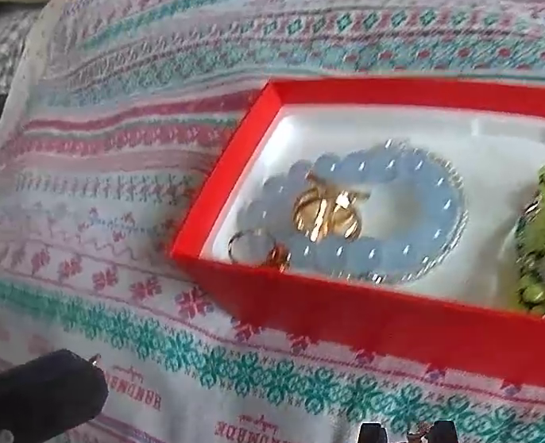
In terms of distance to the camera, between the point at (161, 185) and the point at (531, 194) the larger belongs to the point at (161, 185).
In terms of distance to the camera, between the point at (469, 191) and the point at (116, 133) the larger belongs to the point at (116, 133).
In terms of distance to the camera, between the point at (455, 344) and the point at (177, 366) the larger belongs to the point at (177, 366).
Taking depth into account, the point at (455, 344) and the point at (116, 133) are 27.8 cm apart.
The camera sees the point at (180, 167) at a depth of 27.5 cm.
